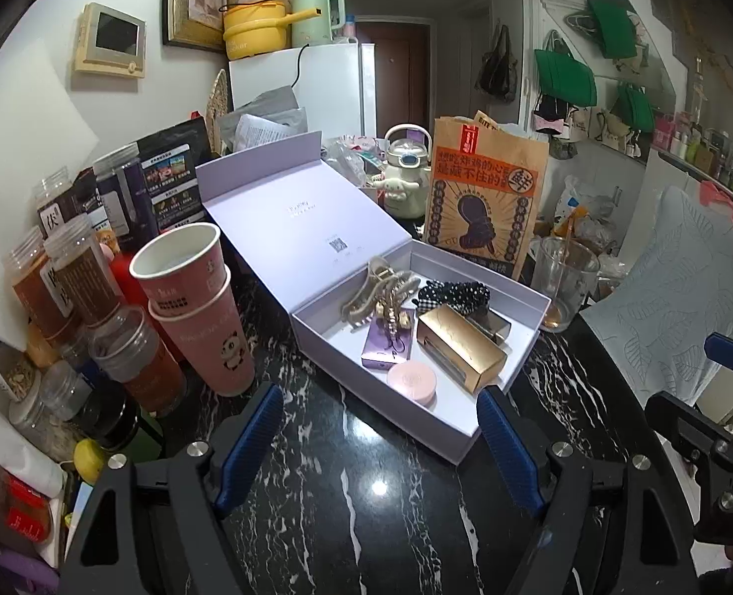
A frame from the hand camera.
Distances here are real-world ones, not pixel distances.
The direct distance between the point at (316, 143) and the point at (619, 428) works out to 60.1 centimetres.
Comparing the point at (330, 557) with the point at (619, 428), the object at greater depth is the point at (619, 428).
Between the point at (434, 403) and the point at (316, 143), the one that comes first in depth is the point at (434, 403).
